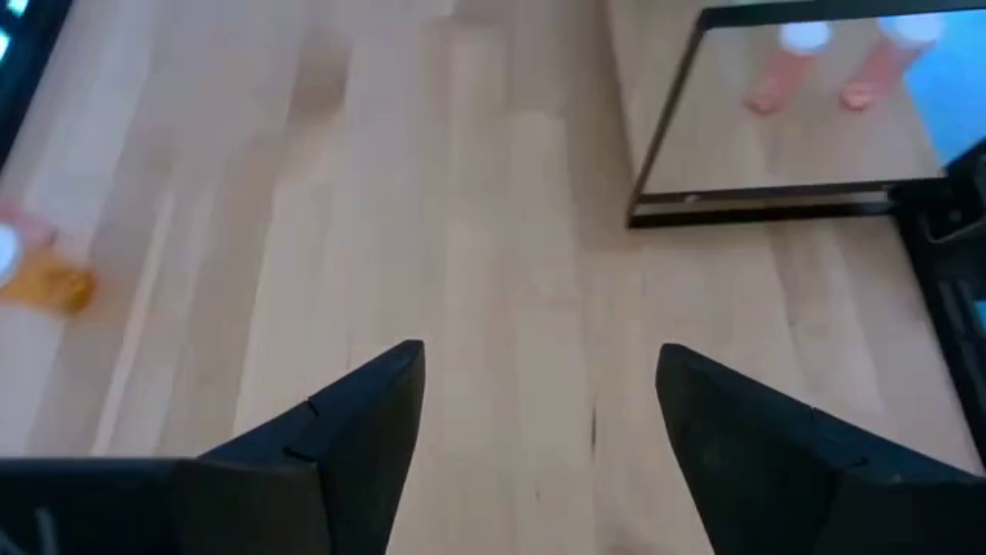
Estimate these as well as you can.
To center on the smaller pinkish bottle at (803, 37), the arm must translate right.
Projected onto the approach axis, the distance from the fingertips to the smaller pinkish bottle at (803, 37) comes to 0.226 metres.
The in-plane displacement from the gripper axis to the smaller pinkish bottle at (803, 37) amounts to 0.169 metres to the right and 0.092 metres up.
